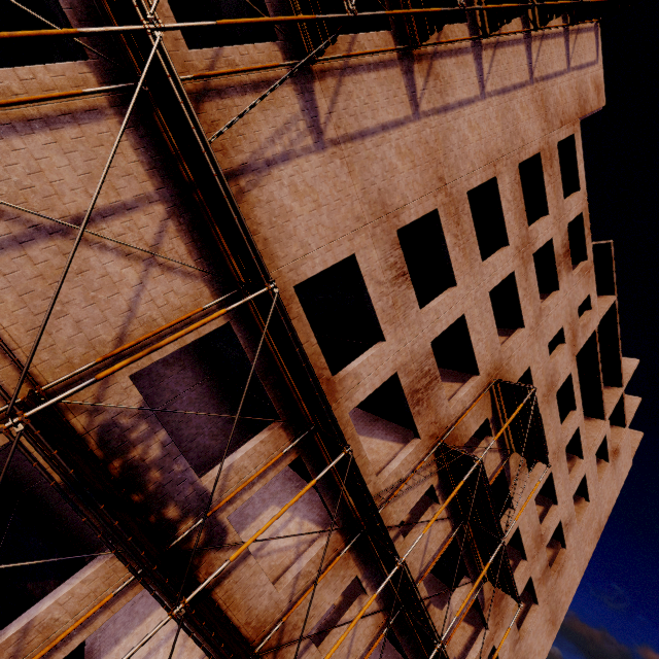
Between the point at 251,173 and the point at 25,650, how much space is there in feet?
32.4

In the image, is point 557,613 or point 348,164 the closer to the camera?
point 348,164

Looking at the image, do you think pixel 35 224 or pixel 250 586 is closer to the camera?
pixel 35 224

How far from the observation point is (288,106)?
7.77 meters

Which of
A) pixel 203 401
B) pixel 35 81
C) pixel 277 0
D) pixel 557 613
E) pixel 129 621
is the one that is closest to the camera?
pixel 35 81

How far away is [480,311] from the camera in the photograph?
13.1m

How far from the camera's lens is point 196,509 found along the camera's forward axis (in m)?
7.24

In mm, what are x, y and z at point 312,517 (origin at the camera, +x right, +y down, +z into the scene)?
(-559, 6184, 10844)

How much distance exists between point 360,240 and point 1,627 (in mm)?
12733

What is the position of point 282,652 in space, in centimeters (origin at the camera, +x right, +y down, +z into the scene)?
(-126, 868, 886)

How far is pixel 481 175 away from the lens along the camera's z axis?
12414 mm

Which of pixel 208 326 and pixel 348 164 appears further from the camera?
pixel 348 164

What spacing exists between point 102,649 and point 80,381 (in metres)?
9.27

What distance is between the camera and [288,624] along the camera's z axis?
891 centimetres

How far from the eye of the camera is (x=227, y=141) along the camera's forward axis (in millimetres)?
7023

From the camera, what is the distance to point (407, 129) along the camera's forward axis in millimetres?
10023

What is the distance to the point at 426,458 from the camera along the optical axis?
11.4m

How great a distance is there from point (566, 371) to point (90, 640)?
76.6ft

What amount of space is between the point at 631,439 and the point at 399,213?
35.0m

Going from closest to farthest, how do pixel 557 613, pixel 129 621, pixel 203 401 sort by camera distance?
pixel 129 621
pixel 203 401
pixel 557 613

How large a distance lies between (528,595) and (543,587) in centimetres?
138

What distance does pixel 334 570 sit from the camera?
31.8 ft

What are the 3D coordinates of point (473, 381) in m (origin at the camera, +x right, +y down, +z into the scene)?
(5.80, 2.10, 13.31)
